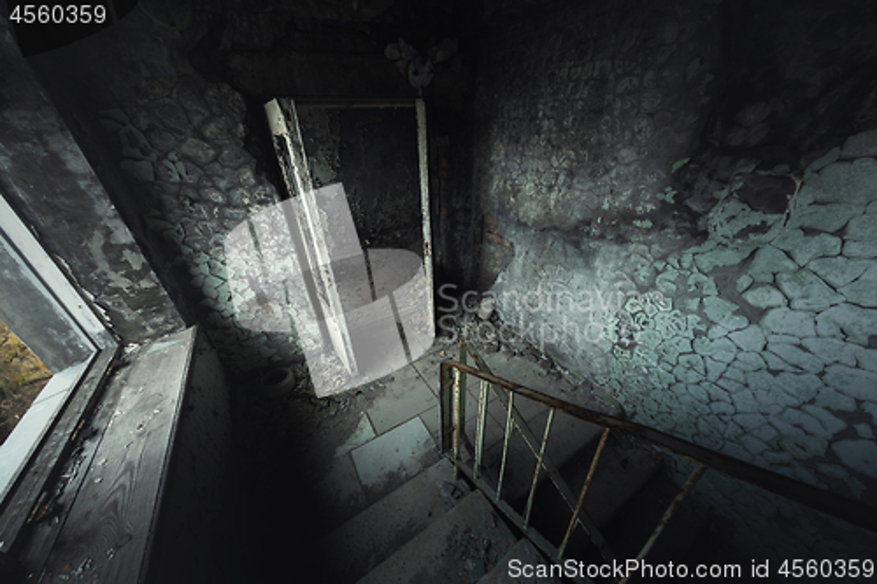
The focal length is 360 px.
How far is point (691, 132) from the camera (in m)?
1.61
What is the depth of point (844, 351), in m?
1.38
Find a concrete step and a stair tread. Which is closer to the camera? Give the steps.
Concrete step: pixel (392, 523), depth: about 182.9 cm
Stair tread: pixel (449, 548), depth: about 164.2 cm
Comparison: 164.2 < 182.9
Closer: stair tread
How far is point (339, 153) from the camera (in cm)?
217.2
